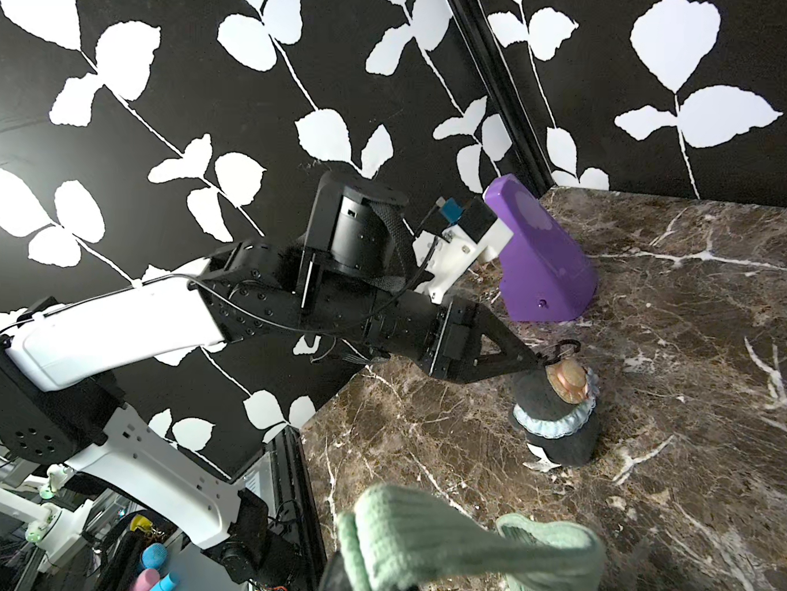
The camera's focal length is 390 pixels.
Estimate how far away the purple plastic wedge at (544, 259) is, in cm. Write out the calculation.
Actual span ≈ 16.2 cm
Edges: (533, 197), (555, 320)
Apparent span = √((555 - 533)² + (320 - 197)²) = 125 px
Distance = focal length × actual span / apparent span = 390 × 16.2 / 125 = 50.5 cm
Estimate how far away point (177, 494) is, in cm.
44.6
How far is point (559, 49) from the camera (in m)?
0.57
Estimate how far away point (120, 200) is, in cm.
62.9
